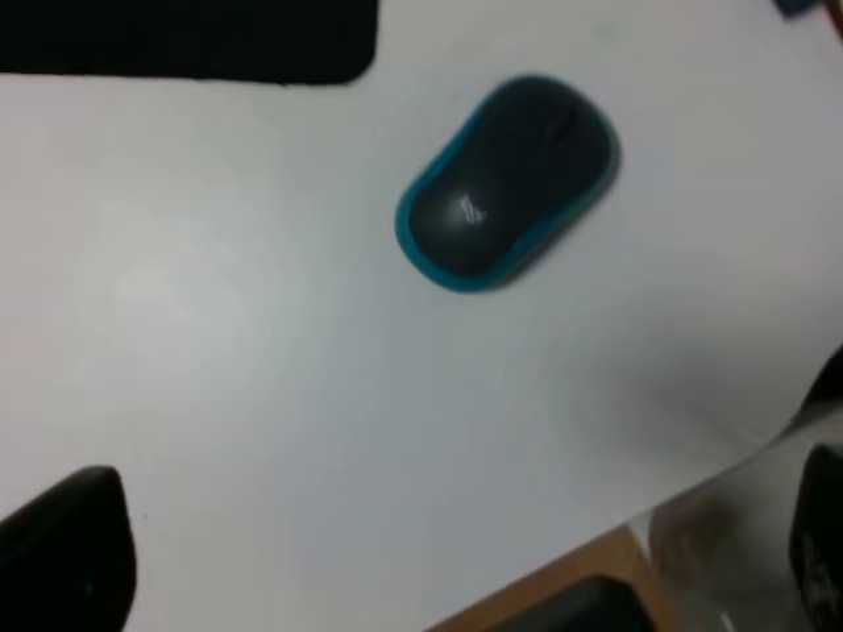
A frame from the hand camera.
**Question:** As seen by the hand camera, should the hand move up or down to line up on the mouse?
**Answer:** up

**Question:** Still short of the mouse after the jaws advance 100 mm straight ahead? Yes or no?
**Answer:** yes

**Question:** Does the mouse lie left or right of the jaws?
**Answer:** right

